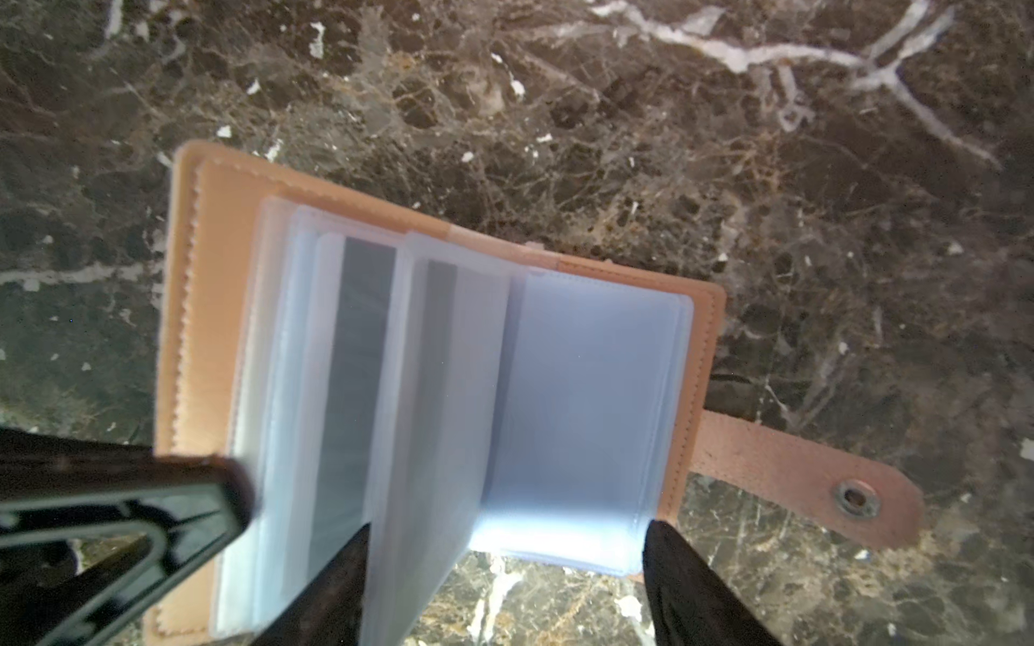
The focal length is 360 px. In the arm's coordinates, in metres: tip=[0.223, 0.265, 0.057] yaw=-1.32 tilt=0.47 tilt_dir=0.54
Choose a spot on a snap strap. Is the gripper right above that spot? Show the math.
Snap strap: at (811, 480)
Where the gripper would land: (523, 481)
Error right in the image ≈ 0.100 m
Error up in the image ≈ 0.002 m
Image right, in the arm's axes = (cos(yaw), sin(yaw)) = (cos(-1.32), sin(-1.32)) = (0.248, -0.969)
Image up, in the arm's axes = (-sin(yaw), cos(yaw)) = (0.969, 0.248)
Move = error right × image right + error up × image up = 0.100 × (0.248, -0.969) + 0.002 × (0.969, 0.248) = (0.027, -0.096) m
Goal = tip + move = (0.223, 0.265) + (0.027, -0.096) = (0.250, 0.169) m
Length of the move = √(0.027² + (-0.096)²) = 0.100 m
Lined up (within 0.02 m)? 0.100 ≥ 0.02, so no
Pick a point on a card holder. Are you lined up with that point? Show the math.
Card holder: at (224, 251)
Where the gripper would land: (523, 481)
Error right in the image ≈ -0.068 m
Error up in the image ≈ 0.070 m
Image right, in the arm's axes = (cos(yaw), sin(yaw)) = (cos(-1.32), sin(-1.32)) = (0.248, -0.969)
Image up, in the arm's axes = (-sin(yaw), cos(yaw)) = (0.969, 0.248)
Move = error right × image right + error up × image up = -0.068 × (0.248, -0.969) + 0.070 × (0.969, 0.248) = (0.051, 0.083) m
Goal = tip + move = (0.223, 0.265) + (0.051, 0.083) = (0.274, 0.348) m
Length of the move = √(0.051² + 0.083²) = 0.097 m
Lined up (within 0.02 m)? 0.097 ≥ 0.02, so no
